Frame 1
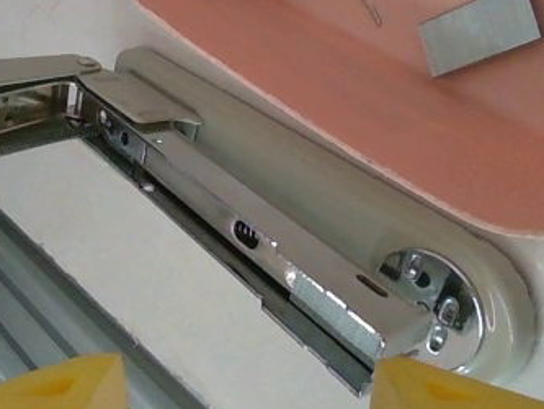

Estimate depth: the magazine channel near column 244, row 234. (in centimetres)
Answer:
15.8 cm.
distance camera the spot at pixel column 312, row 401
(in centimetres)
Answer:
18.8 cm.
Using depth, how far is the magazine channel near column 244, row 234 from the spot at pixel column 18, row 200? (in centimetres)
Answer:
18.6 cm.
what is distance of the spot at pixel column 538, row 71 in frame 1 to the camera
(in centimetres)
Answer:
12.9 cm.
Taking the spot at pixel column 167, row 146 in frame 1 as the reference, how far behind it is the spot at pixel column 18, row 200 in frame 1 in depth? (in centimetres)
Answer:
12.6 cm.
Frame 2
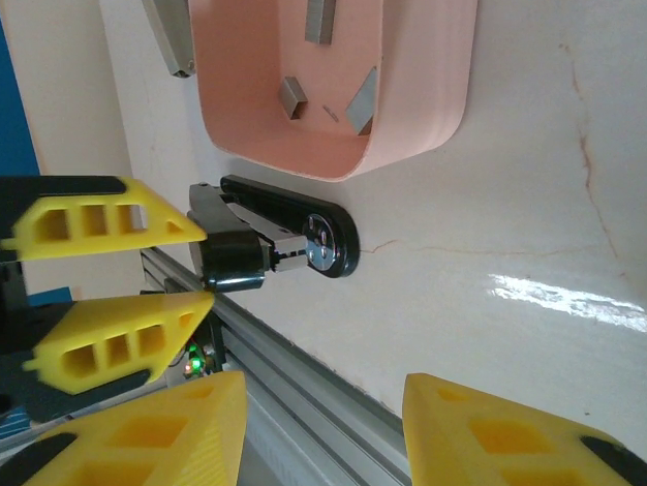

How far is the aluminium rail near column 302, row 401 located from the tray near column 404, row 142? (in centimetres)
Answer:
22.2 cm.
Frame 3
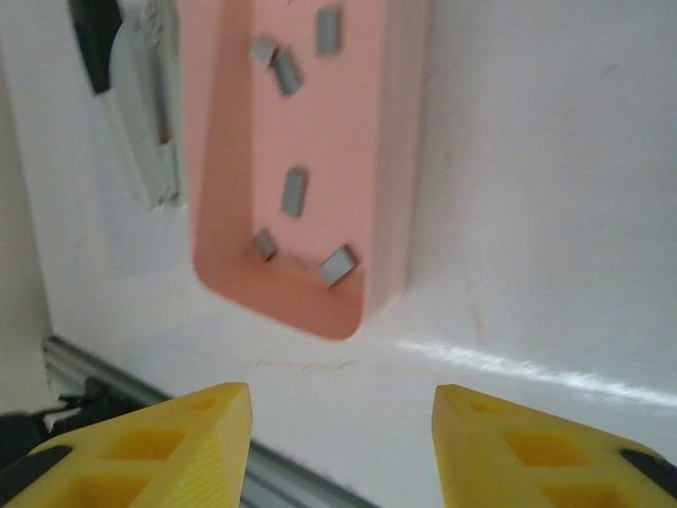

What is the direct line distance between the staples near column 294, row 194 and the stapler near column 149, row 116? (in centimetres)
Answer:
13.6 cm.
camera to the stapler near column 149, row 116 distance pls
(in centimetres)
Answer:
29.0 cm.
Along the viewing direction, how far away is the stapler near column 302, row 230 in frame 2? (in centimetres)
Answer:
21.1 cm.
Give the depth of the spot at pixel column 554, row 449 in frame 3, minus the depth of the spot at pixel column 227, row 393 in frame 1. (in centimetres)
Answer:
-14.4 cm.
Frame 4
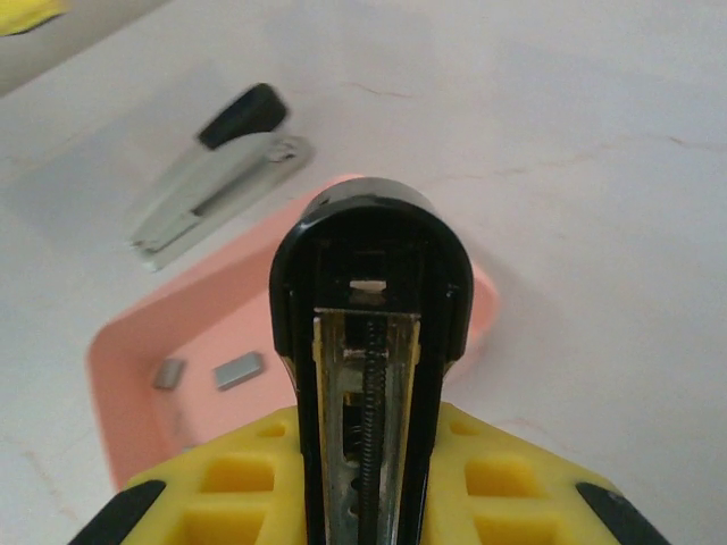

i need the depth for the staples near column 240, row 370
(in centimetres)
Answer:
24.3 cm.
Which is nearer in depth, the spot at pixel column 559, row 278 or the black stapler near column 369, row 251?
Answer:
The black stapler near column 369, row 251.
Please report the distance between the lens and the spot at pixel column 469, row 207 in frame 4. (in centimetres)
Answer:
28.4 cm.
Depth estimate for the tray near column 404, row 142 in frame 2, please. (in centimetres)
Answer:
11.3 cm.
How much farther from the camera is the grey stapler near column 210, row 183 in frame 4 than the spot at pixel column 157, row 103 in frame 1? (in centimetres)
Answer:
11.3 cm.
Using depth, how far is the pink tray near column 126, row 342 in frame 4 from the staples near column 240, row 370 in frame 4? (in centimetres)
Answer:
6.4 cm.
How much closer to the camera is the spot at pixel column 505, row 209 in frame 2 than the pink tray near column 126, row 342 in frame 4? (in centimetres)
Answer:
11.9 cm.
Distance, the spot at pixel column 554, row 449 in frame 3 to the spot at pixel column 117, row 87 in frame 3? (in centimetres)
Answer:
30.7 cm.
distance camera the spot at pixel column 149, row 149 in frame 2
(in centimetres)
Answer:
52.0 cm.
